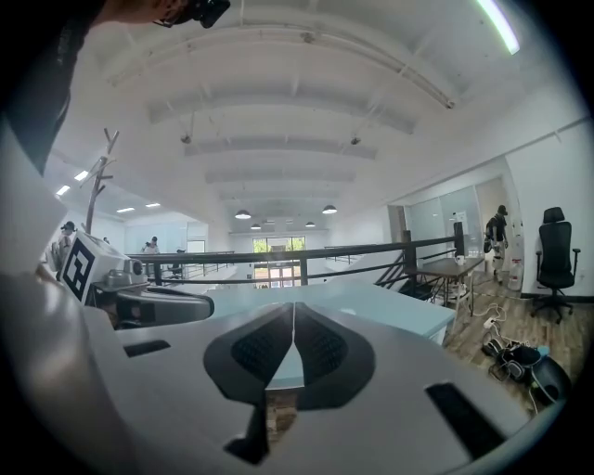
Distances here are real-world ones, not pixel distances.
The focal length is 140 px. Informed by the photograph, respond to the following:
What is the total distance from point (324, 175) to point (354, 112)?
9.061 feet

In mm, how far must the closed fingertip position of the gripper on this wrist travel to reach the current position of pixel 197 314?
100

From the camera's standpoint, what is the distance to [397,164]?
3.071 meters

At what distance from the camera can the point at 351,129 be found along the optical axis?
287.5 cm

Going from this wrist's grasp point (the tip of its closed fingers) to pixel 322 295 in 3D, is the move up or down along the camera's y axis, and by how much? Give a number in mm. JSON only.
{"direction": "down", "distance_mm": 331}

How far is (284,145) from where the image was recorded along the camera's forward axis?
3466 mm

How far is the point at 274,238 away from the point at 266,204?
164.1cm

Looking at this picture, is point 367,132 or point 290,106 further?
point 367,132

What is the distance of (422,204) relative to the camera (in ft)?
11.998

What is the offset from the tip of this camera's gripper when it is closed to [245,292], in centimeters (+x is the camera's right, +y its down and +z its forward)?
(-36.4, 37.1, 82.7)

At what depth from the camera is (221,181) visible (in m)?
4.342

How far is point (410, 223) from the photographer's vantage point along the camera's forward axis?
4.156 m

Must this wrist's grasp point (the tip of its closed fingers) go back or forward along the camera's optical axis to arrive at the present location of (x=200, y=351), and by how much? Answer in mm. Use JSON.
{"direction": "back", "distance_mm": 63}

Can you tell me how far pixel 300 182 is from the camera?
5.199 m

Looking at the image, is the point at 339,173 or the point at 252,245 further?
the point at 252,245

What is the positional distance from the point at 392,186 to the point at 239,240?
6401 millimetres

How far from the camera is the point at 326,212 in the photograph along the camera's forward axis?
502.9 centimetres

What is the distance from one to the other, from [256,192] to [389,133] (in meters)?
4.824

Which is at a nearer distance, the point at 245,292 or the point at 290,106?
the point at 245,292

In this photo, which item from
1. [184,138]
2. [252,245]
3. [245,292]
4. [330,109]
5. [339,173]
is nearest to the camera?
[245,292]

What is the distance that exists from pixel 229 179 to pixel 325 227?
4784 millimetres

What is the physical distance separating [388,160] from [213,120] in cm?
461.2

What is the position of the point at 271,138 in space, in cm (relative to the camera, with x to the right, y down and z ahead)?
(-67.0, -250.7, 323.6)

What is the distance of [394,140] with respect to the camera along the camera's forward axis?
295.4 cm

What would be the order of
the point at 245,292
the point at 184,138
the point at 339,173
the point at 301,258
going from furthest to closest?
the point at 339,173 > the point at 184,138 > the point at 301,258 > the point at 245,292

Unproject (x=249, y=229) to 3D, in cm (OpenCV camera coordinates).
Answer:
(-223.9, -20.5, 636.3)

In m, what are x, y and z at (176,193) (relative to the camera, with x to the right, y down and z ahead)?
(-3.532, -1.194, 3.286)
